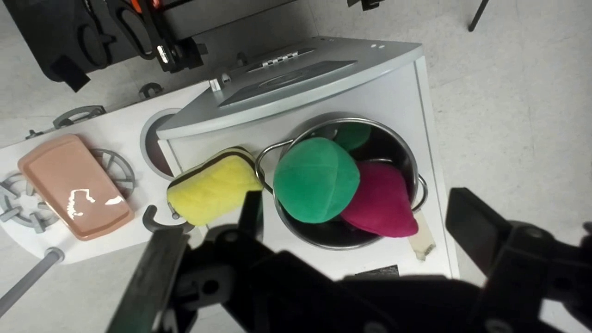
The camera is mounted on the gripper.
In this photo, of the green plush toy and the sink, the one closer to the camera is the green plush toy.
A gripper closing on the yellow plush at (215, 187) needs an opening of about 4.9 cm.
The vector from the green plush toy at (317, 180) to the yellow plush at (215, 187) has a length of 9.5 cm.
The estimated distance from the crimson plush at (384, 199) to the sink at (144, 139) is 58.0 cm.
